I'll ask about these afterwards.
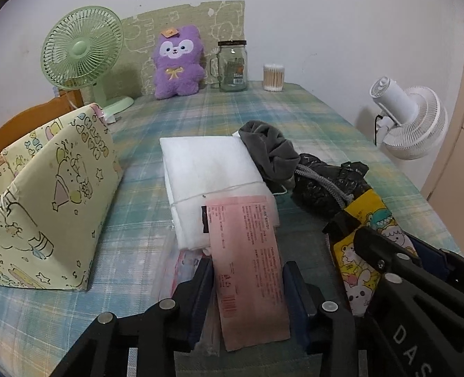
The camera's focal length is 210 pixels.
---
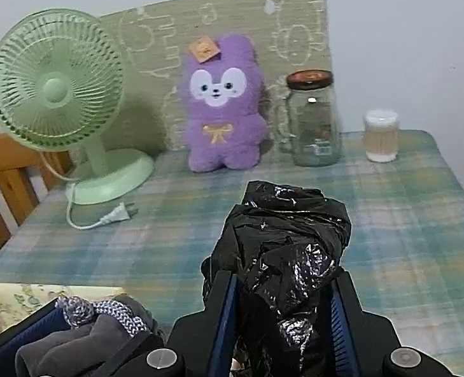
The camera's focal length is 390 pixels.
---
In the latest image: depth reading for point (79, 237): 0.562 m
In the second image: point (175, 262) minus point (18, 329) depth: 0.356 m
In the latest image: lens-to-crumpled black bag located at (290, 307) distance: 0.101 m
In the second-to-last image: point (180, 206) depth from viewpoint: 0.132 m
